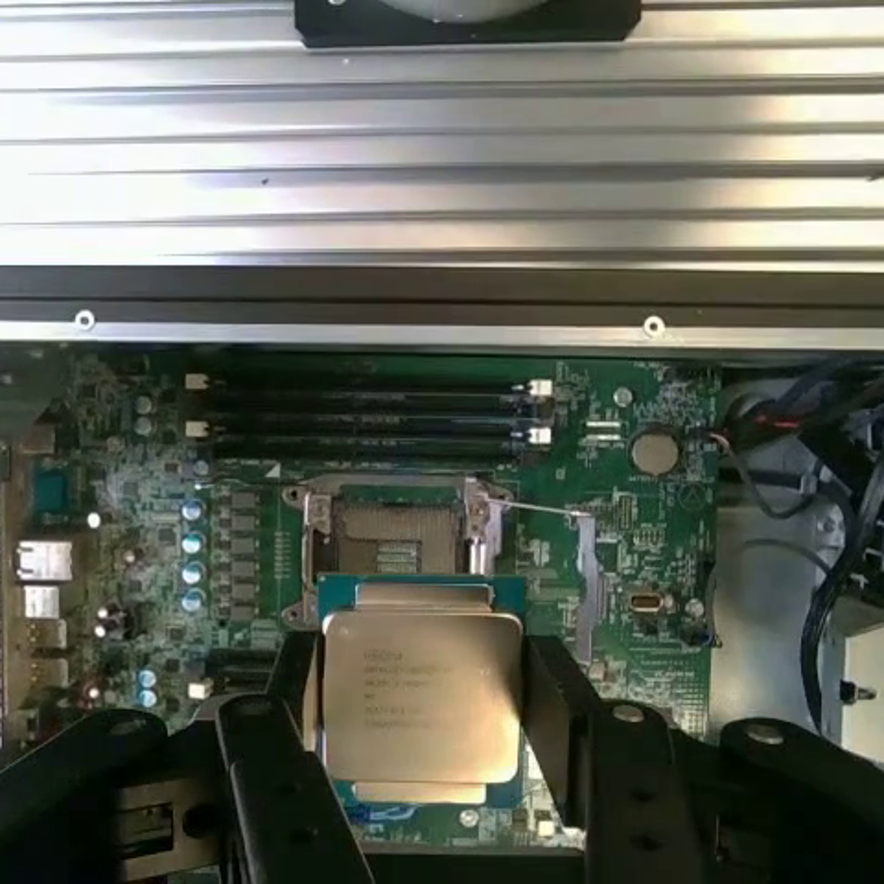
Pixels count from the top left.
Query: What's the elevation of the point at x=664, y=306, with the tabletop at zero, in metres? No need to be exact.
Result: 0.16m
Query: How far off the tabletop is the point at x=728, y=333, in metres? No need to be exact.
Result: 0.16m
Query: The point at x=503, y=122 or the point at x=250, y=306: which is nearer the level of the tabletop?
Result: the point at x=503, y=122
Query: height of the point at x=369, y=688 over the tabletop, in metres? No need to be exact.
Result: 0.20m
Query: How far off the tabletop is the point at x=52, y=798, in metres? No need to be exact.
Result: 0.26m
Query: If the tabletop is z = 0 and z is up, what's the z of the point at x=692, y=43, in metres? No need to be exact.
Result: 0.00m
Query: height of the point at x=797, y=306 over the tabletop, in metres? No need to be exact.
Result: 0.16m
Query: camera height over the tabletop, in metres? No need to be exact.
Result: 0.34m
